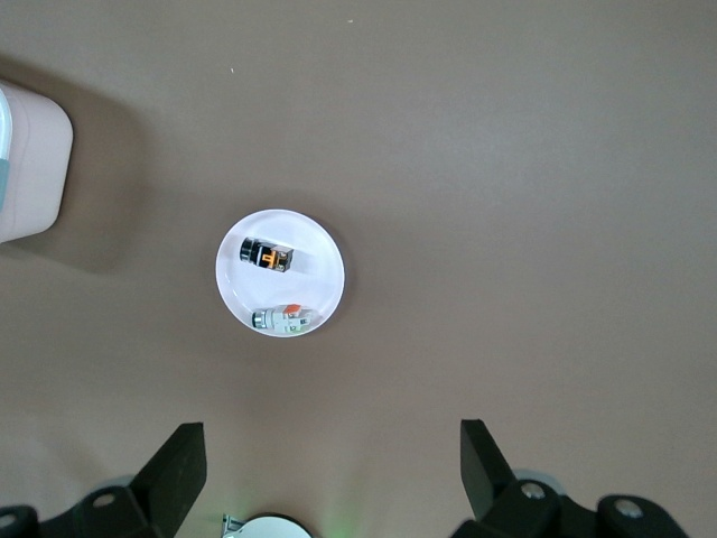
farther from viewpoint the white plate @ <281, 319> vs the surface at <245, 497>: The surface at <245, 497>.
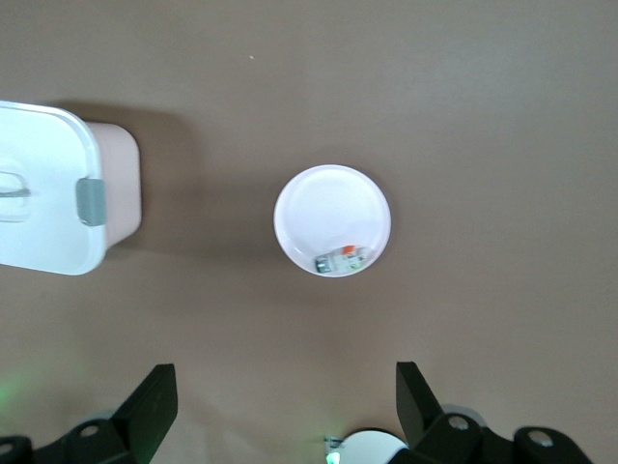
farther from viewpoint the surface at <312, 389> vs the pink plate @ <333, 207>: The surface at <312, 389>.
